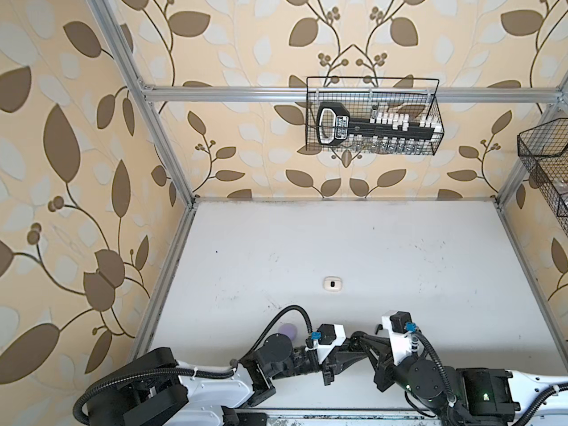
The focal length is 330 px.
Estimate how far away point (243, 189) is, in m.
1.227
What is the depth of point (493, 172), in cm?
115.6
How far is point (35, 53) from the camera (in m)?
0.628
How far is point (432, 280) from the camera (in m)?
1.013
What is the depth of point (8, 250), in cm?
57.2
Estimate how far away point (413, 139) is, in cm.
87.5
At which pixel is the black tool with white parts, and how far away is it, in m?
(335, 127), 0.857 m
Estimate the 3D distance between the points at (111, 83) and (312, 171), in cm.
62.8
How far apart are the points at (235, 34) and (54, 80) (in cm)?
40.9
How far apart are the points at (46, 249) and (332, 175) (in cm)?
81.9
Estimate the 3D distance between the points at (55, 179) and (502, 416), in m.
0.918
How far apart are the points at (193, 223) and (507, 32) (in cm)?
109.7
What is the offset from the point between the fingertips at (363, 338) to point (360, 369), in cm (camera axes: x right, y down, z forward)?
-0.3, 6.8, 1.1
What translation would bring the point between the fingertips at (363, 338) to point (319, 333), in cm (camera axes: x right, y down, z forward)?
-9.0, -3.2, -6.9
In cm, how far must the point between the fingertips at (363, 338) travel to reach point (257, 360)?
22.1
